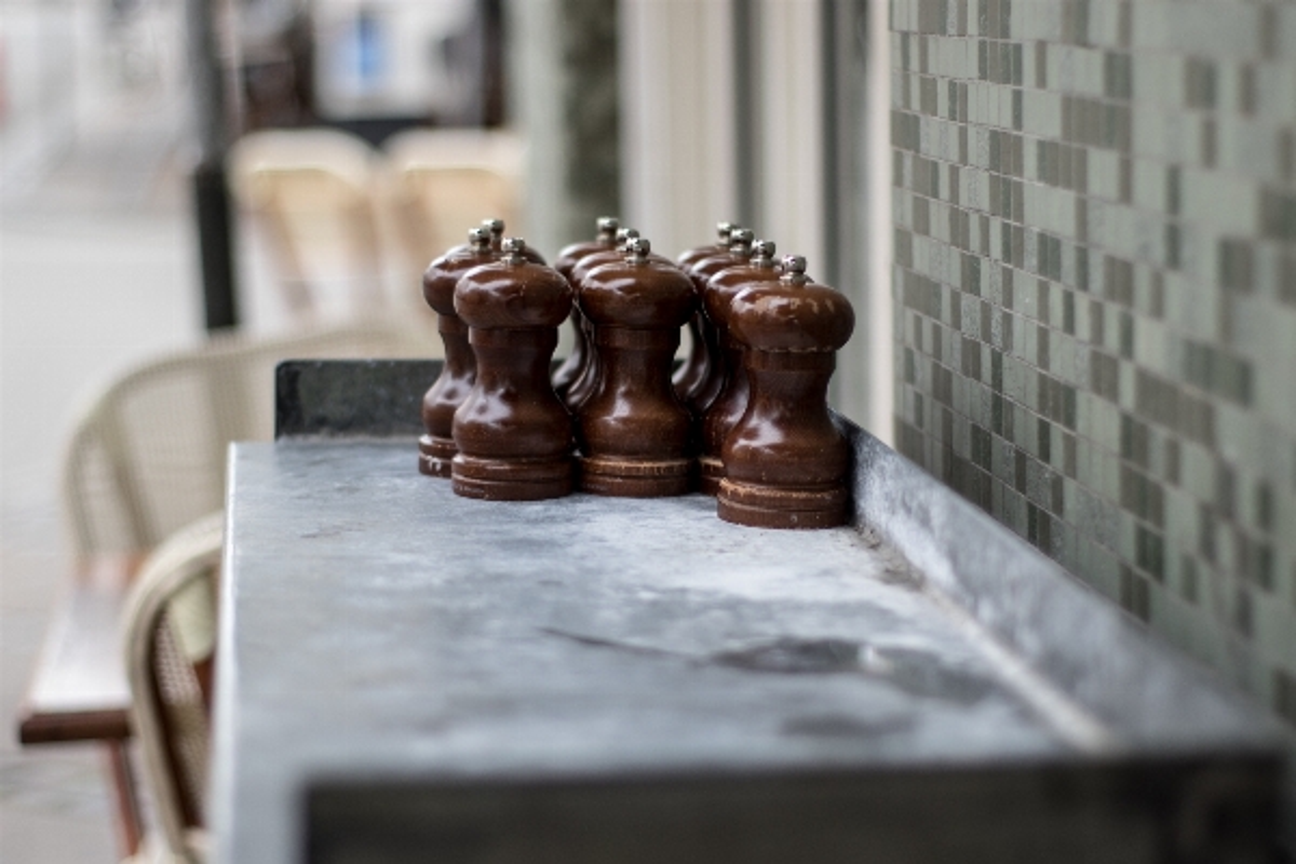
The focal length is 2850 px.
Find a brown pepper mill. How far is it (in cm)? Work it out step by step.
Pixel: (787, 407)
Opposite edges: (783, 525), (795, 255)
Apparent size = sqrt((795 - 783)^2 + (525 - 255)^2) = 270 px
True size ≈ 12.5 cm
Distance = focal length * true size / apparent size = 2850 * 12.5 / 270 = 131.9 cm
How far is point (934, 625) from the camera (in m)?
1.181
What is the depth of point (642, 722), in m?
1.074
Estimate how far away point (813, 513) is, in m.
1.317
